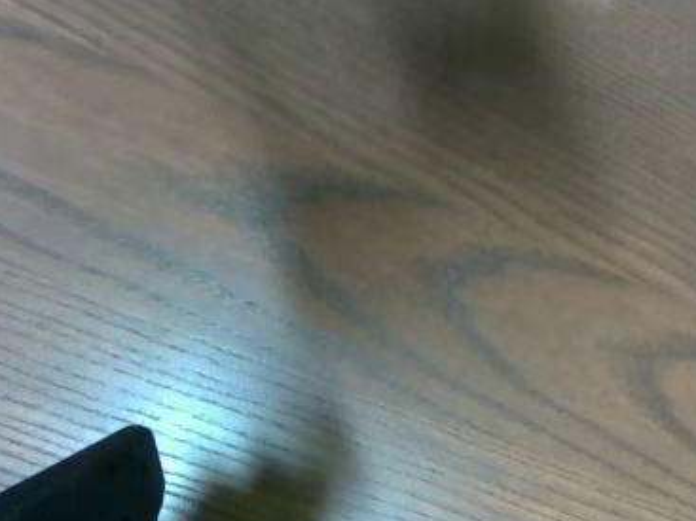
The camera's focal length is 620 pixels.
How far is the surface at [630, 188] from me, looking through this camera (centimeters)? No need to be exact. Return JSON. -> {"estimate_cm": 29}
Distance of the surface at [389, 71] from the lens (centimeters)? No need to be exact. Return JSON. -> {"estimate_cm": 29}
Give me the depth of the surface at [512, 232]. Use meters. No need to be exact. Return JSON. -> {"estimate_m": 0.29}
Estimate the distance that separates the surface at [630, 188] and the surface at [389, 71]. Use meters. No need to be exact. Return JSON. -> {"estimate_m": 0.13}
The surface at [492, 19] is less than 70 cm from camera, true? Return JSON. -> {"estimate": true}
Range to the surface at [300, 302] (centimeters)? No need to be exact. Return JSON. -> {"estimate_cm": 28}
